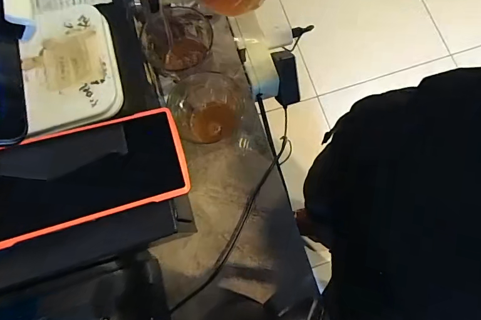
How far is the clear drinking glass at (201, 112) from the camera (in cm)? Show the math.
Edge pixels: (167, 103), (246, 103)
True size ≈ 9.1 cm
Apparent size = 246 - 167 = 79 px
Focal length ≈ 350 px
Depth = focal length · true size / apparent size = 350 · 9.1 / 79 = 40.3 cm
